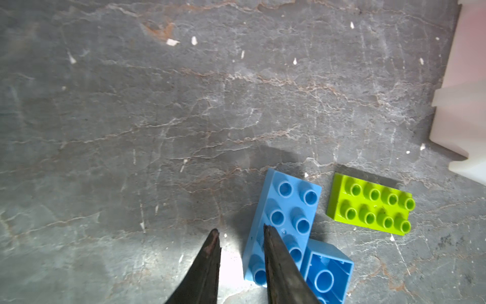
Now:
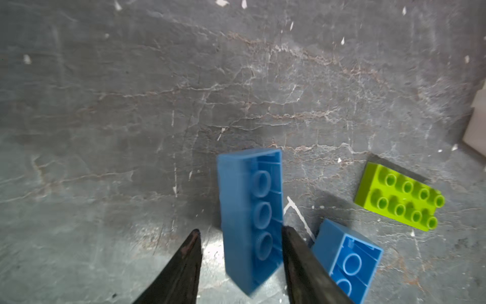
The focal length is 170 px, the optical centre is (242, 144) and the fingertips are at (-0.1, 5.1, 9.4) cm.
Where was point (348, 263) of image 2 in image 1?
[319, 280]
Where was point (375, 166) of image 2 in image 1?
[341, 177]
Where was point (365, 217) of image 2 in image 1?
[341, 228]
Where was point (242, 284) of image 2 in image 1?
out of view
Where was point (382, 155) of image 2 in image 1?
[349, 165]
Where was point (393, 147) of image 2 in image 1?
[360, 155]
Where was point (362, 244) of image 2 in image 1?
[331, 259]
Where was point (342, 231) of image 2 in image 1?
[310, 249]
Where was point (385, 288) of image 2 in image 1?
[371, 297]
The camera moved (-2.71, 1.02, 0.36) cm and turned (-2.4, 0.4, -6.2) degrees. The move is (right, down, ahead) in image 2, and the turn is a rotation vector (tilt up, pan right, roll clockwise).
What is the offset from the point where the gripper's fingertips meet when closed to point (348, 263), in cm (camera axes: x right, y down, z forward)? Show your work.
Same point in image 1: (319, 280)
Lens distortion: small
With the camera's turn undone = (319, 280) rotated by (2.4, -0.4, 6.2) degrees = (301, 275)
Parallax in x = 301 - 348 = -47 px
Pixels from centre = 301 - 242 = 59 px
Depth = (focal length * move right - pixels from centre * move ahead) / parallax = (170 * (-2.71) - 59 * 0.36) / (-47) = (-460.7 - 21.24) / (-47) = -481.94 / (-47) = 10.3 cm
Right of the camera: about 6.4 cm
Down from the camera: about 6.8 cm
From the fingertips = (right, down, depth) - fingertips = (6.4, 6.8, 10.3) - (-0.1, 5.1, 9.4) = (6.5, 1.7, 0.9) cm
If I closed now, would that point be between the fingertips? no
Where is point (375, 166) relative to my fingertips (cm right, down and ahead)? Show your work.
Same point in image 1: (341, 177)
Lens distortion: small
With the camera's turn undone = (341, 177) rotated by (2.4, -0.4, 6.2) degrees = (335, 180)
Parallax in x = 335 - 375 = -40 px
Pixels from centre = 335 - 242 = 93 px
Depth = (focal length * move right - pixels from centre * move ahead) / parallax = (170 * (-2.71) - 93 * 0.36) / (-40) = (-460.7 - 33.48) / (-40) = -494.18 / (-40) = 12.4 cm
Right of the camera = (x - centre x) * depth / focal length = (375 - 242) * 12.4 / 170 = 9.7 cm
Down from the camera = (y - centre y) * depth / focal length = (166 - 144) * 12.4 / 170 = 1.6 cm
From the fingertips = (right, down, depth) - fingertips = (9.7, 1.6, 12.4) - (-0.1, 5.1, 9.4) = (9.8, -3.5, 3.0) cm
If I closed now, would that point be between the fingertips? no
